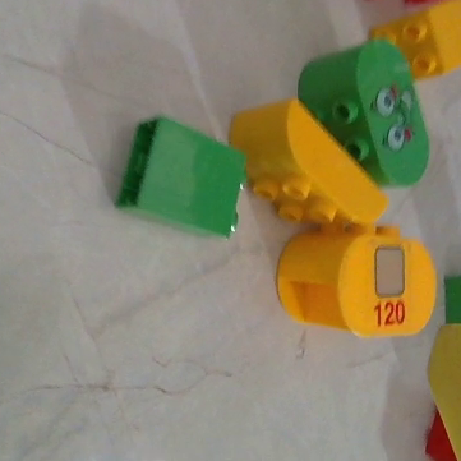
If the gripper wants to line up with the yellow brick at column 436, row 37, which way should it move laterally? Return JSON. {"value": "right"}
Which direction, right or left, would a robot push the green block at column 183, row 180 to get it to the yellow brick at column 436, row 37? Return JSON. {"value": "right"}
To increase the distance from the yellow brick at column 436, row 37, which vertical direction in the image should the gripper take? Return JSON. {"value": "down"}
Starting from the yellow brick at column 436, row 37, which way in the image do you go to reach the green block at column 183, row 180: up or down? Return JSON. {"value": "down"}
